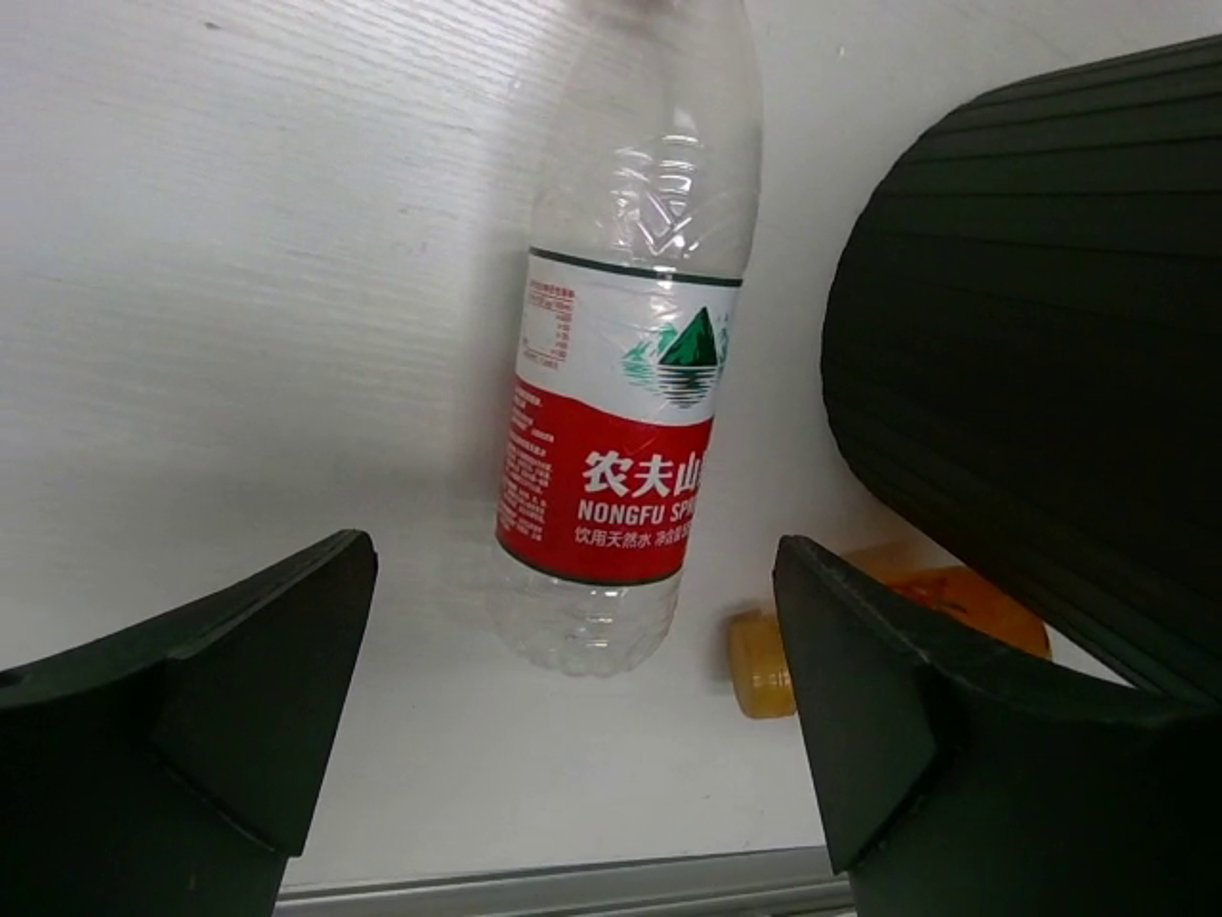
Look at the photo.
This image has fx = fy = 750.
### Would the red label at (600,486) make it through a 9cm-wide passage? Format: JSON
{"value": true}

### Which sits in front relative to the camera, the red label at (600,486) or the orange-filled bottle at (961,593)? Format: JSON
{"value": "red label"}

